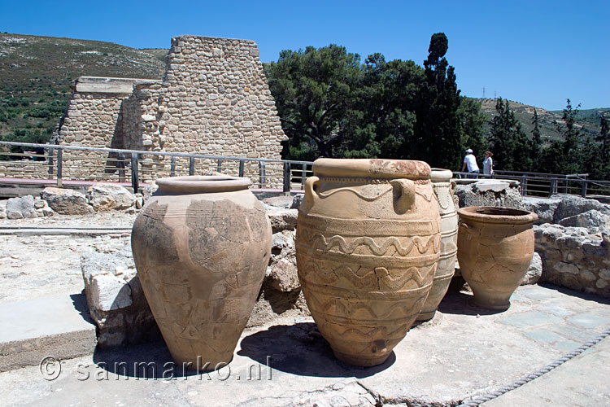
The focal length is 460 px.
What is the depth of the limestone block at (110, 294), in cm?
286.5
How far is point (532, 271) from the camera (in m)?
5.035
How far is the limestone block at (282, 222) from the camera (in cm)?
364.8
